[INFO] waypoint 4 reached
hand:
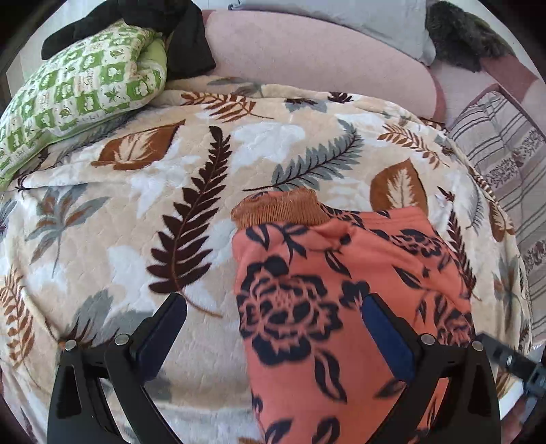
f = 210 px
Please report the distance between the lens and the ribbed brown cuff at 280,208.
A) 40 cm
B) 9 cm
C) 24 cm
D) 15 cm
D) 15 cm
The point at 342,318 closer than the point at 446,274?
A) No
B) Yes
B) Yes
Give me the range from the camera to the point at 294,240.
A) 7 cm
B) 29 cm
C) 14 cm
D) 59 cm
C) 14 cm
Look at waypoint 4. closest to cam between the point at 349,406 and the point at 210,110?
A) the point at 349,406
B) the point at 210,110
A) the point at 349,406
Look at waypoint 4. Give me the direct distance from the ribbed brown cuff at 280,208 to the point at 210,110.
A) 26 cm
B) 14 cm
A) 26 cm
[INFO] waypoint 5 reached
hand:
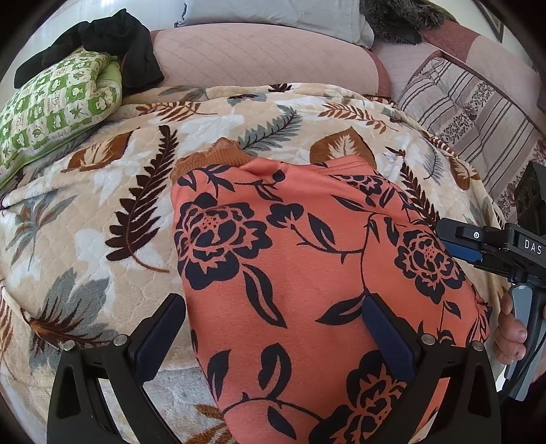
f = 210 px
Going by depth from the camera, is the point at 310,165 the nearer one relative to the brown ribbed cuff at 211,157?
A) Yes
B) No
B) No
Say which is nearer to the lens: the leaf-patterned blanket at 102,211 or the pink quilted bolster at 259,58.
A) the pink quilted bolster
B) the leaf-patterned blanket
B) the leaf-patterned blanket
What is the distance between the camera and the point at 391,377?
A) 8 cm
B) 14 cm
A) 8 cm
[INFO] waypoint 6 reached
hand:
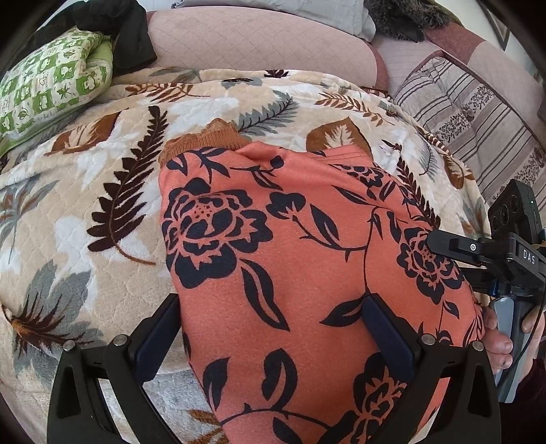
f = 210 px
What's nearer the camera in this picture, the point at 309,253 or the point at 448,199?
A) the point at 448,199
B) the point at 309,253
B) the point at 309,253
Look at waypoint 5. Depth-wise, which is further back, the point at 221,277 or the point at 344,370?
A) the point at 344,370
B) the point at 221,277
B) the point at 221,277
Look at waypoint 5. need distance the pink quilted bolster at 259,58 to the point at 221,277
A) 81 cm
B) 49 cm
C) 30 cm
B) 49 cm
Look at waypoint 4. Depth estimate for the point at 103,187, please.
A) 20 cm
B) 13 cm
A) 20 cm
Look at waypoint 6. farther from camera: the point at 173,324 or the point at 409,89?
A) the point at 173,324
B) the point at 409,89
B) the point at 409,89
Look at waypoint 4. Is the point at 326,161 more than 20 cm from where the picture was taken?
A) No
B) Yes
B) Yes
